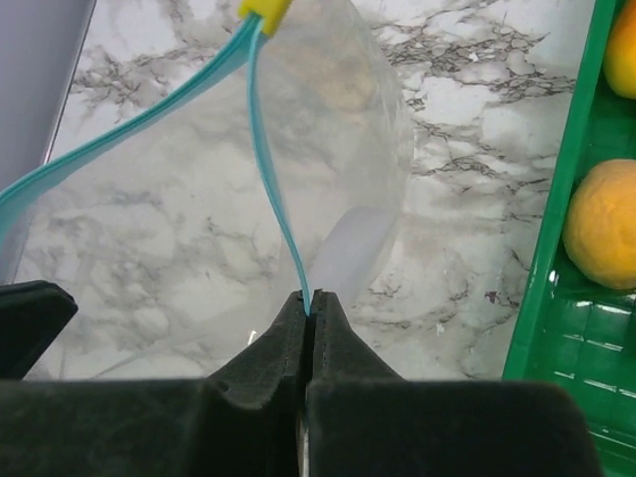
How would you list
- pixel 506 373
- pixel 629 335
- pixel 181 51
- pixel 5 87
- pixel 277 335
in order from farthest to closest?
1. pixel 5 87
2. pixel 181 51
3. pixel 629 335
4. pixel 506 373
5. pixel 277 335

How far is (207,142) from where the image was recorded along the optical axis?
45.5 centimetres

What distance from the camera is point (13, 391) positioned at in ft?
0.11

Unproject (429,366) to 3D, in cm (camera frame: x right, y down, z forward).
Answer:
(8.6, 9.8, 33.9)

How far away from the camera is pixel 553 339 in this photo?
0.31 meters

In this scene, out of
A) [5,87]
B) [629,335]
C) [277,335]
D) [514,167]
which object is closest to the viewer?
[277,335]

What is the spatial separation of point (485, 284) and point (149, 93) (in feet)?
1.32

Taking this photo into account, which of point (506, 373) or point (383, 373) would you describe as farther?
point (506, 373)

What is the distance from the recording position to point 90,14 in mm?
574

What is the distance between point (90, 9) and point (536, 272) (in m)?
0.61

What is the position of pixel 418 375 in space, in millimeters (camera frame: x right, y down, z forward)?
(78, 106, 341)

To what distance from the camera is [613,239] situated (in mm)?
244

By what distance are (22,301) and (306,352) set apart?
106 mm

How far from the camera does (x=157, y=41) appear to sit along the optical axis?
0.51m

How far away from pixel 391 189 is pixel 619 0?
0.20m

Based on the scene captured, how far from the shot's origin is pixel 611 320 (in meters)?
0.29

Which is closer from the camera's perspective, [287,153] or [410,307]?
[410,307]

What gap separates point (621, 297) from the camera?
294mm

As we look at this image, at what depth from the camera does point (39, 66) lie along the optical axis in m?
0.57

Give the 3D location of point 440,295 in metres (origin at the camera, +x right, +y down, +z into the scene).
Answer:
(0.096, 0.045, 0.344)

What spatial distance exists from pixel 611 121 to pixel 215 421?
0.37 metres

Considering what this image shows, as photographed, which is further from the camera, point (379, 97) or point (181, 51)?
point (181, 51)

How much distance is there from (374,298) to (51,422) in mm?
340
